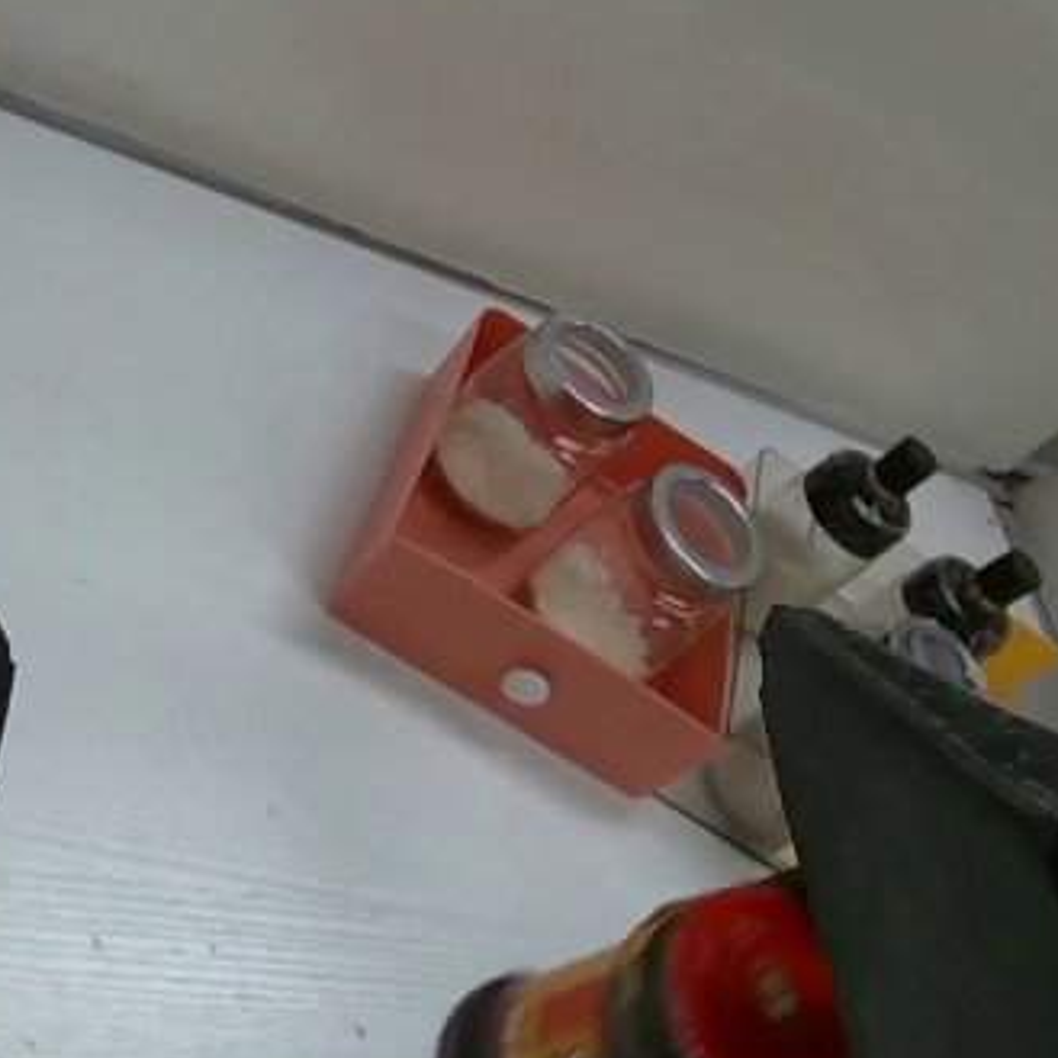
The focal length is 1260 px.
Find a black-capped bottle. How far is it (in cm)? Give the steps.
Pixel: (840, 516)
Opposite edges: (798, 478), (861, 572)
Apparent size = sqrt((861 - 798)^2 + (572 - 478)^2) = 113 px
True size ≈ 5.9 cm
Depth = focal length * true size / apparent size = 1260 * 5.9 / 113 = 65.8 cm
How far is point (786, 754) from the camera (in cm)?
14.2
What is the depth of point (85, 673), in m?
0.49
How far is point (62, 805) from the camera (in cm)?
45.9
